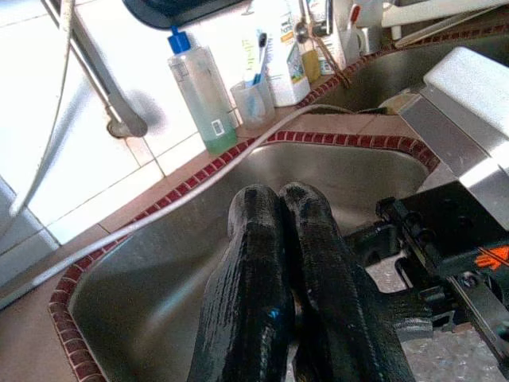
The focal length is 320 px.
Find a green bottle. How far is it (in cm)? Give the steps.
Pixel: (203, 95)
Edges: (177, 32), (229, 147)
Apparent size = √((229 − 177)² + (147 − 32)²) = 126 px
Real size ≈ 20.0 cm
Distance from the camera = focal length × real size / apparent size = 320 × 20.0 / 126 = 50.8 cm
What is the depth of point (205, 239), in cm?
51.8
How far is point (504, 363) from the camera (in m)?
0.104
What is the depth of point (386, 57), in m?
0.775
